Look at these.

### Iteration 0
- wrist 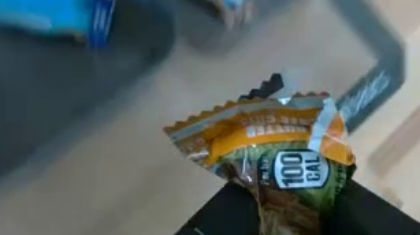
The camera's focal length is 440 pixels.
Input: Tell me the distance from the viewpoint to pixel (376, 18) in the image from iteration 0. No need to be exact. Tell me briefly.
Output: Somewhere near 32 centimeters.
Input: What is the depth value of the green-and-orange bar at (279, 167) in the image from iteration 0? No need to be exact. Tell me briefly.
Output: Roughly 9 centimeters.

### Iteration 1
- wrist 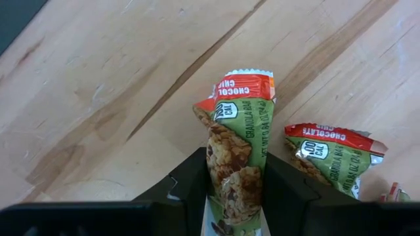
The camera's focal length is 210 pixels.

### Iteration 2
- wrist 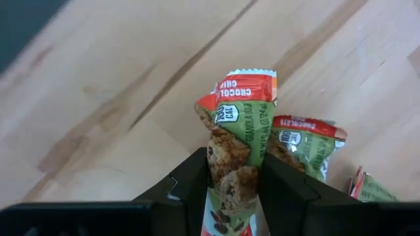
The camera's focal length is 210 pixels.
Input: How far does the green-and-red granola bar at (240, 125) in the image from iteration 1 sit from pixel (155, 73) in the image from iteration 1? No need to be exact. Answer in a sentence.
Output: The distance is about 5 centimeters.
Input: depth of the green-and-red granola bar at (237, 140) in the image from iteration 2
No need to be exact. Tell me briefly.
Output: 9 centimeters or so.
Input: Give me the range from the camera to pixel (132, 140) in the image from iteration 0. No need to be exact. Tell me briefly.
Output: 29 centimeters, roughly.
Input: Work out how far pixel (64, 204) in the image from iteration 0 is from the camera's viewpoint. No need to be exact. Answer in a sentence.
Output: It's 28 centimeters away.
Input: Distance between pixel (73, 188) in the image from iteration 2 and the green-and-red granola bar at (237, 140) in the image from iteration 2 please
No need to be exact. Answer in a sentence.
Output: I'd say 10 centimeters.
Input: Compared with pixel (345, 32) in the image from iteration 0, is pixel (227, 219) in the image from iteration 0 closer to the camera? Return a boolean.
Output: true
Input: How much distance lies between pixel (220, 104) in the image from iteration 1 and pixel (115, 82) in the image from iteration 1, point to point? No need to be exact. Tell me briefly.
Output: 5 centimeters or so.
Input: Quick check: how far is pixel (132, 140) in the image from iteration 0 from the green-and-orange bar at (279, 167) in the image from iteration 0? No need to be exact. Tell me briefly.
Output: 21 centimeters
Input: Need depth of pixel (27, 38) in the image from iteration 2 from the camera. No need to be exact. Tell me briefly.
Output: Approximately 10 centimeters.
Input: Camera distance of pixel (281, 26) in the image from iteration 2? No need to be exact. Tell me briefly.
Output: Maybe 11 centimeters.
